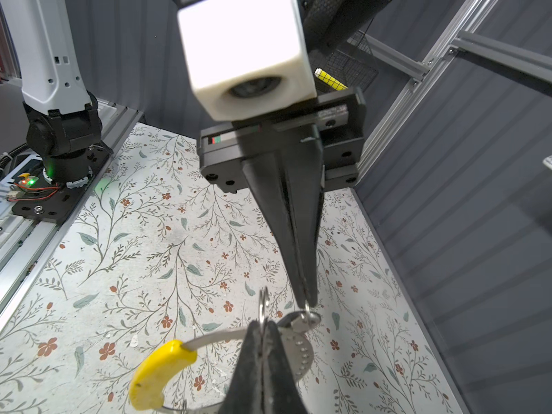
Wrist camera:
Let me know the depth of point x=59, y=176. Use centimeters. 38.2 cm
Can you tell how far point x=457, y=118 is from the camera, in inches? 23.4 in
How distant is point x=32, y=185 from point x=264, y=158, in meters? 0.477 m
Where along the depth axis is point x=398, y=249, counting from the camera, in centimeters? 67.8 cm
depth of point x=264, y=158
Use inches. 5.0 in
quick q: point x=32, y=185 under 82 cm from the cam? yes
